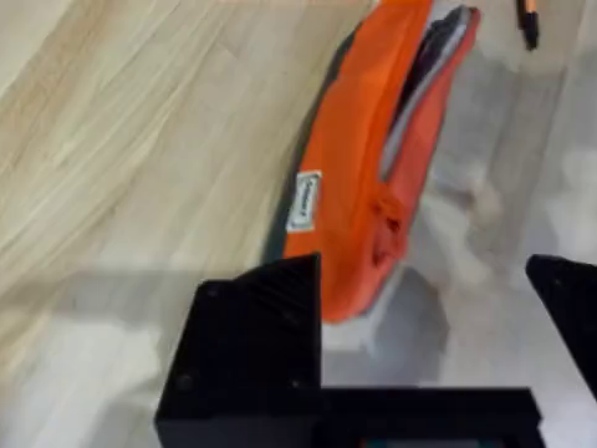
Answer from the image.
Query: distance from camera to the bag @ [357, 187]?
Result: 233 millimeters
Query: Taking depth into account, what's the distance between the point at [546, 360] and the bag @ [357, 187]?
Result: 217 millimeters
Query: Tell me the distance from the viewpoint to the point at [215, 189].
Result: 304 millimeters
